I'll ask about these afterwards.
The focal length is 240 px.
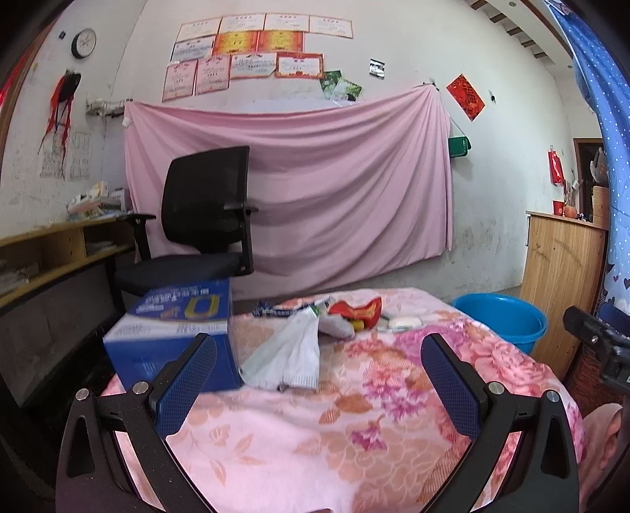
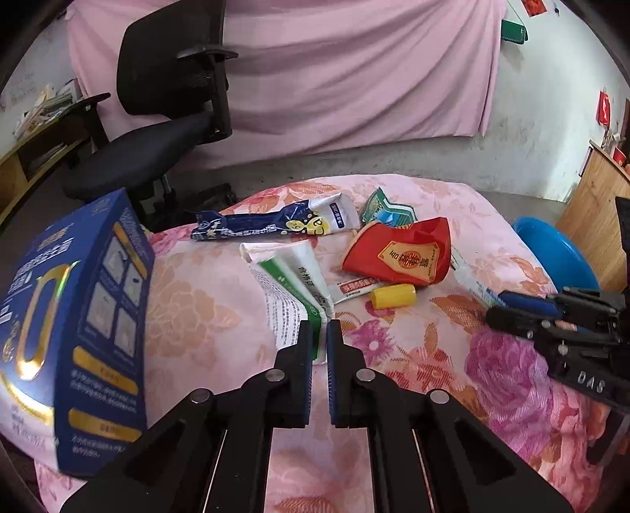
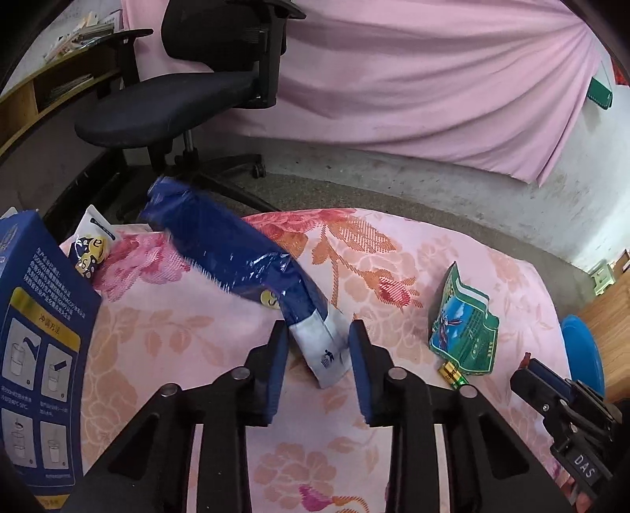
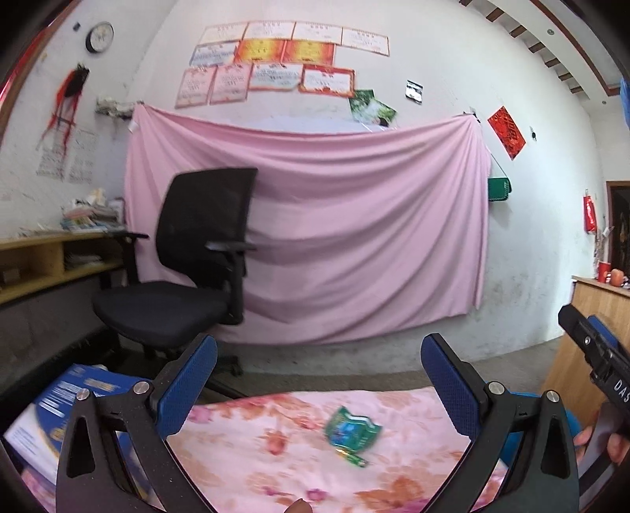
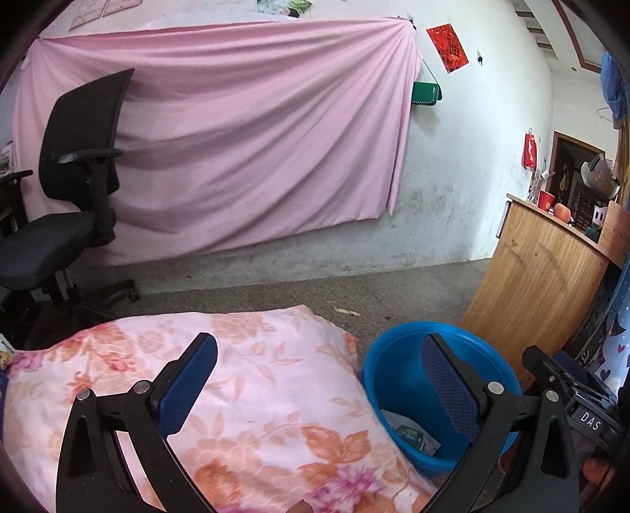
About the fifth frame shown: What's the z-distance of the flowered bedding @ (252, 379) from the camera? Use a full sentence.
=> From the lens, the flowered bedding @ (252, 379) is about 213 mm away.
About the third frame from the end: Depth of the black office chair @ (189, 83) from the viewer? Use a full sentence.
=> Seen from the camera, the black office chair @ (189, 83) lies at a depth of 347 mm.
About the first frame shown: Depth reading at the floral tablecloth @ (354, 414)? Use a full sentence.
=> Measured from the camera, the floral tablecloth @ (354, 414) is 179 mm away.
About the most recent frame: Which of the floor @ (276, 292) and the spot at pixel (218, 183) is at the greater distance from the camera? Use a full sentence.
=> Looking at the floor @ (276, 292) and the spot at pixel (218, 183), the one further back is the floor @ (276, 292).
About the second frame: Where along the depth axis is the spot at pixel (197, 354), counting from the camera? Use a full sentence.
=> The spot at pixel (197, 354) sits 120 mm from the camera.
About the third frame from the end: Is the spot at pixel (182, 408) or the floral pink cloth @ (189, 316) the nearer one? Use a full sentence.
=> Between the spot at pixel (182, 408) and the floral pink cloth @ (189, 316), the one that comes first in depth is the spot at pixel (182, 408).
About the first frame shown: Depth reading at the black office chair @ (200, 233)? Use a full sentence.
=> In camera coordinates, the black office chair @ (200, 233) has a depth of 990 mm.
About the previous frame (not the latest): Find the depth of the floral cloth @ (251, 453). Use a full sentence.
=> From the lens, the floral cloth @ (251, 453) is about 206 mm away.
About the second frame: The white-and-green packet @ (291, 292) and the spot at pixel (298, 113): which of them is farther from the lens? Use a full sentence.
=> Looking at the white-and-green packet @ (291, 292) and the spot at pixel (298, 113), the one further back is the spot at pixel (298, 113).
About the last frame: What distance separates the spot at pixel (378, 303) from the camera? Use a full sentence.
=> The estimated depth of the spot at pixel (378, 303) from the camera is 1190 mm.
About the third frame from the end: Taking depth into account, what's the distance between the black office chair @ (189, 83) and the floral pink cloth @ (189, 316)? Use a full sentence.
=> distance from the black office chair @ (189, 83) to the floral pink cloth @ (189, 316) is roughly 515 mm
